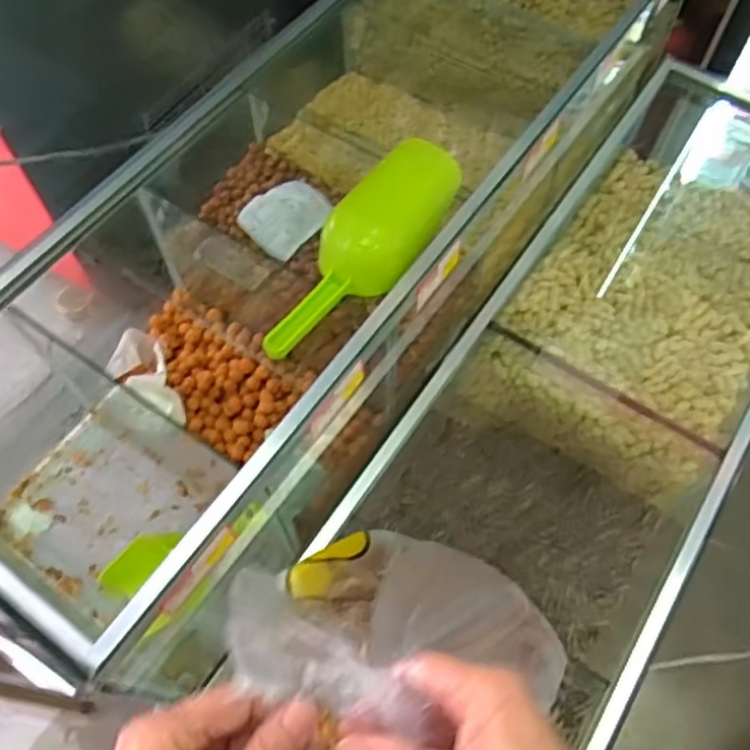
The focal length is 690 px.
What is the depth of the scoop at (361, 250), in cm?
57.4
